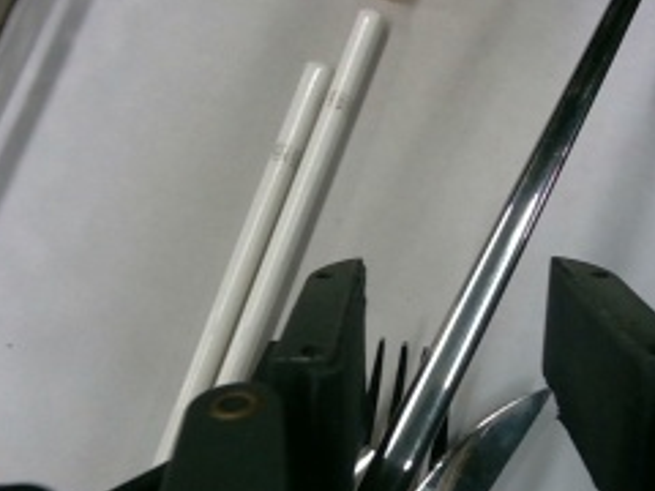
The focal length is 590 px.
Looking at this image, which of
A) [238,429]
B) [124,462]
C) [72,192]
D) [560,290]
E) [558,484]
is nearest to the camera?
[238,429]

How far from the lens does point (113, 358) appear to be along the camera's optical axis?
174 millimetres

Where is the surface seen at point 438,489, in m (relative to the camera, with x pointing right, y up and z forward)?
(0.027, -0.059, 0.140)

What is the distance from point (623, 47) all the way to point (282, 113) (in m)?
0.102

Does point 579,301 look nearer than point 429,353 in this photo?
Yes

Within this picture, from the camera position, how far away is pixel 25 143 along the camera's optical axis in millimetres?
200

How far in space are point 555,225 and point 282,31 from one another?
10.3 cm

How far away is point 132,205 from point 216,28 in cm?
6.2

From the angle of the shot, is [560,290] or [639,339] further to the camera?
[560,290]

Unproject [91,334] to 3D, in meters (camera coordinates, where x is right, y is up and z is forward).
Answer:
(-0.066, -0.025, 0.177)

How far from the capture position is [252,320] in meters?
0.166

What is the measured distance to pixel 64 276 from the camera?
0.605 ft

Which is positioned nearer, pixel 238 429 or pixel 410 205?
pixel 238 429

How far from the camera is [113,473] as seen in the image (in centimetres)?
16.5

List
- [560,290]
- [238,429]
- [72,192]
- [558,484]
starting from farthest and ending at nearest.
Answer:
1. [72,192]
2. [558,484]
3. [560,290]
4. [238,429]

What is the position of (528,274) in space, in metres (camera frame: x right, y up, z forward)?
(0.053, -0.008, 0.152)

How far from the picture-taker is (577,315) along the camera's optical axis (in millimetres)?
87

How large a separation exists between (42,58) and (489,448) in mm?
185

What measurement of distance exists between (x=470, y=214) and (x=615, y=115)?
5.0 centimetres

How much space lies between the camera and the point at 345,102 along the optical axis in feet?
0.580

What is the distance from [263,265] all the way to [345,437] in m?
0.098

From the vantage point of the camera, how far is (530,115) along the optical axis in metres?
0.164

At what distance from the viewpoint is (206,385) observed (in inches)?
6.52
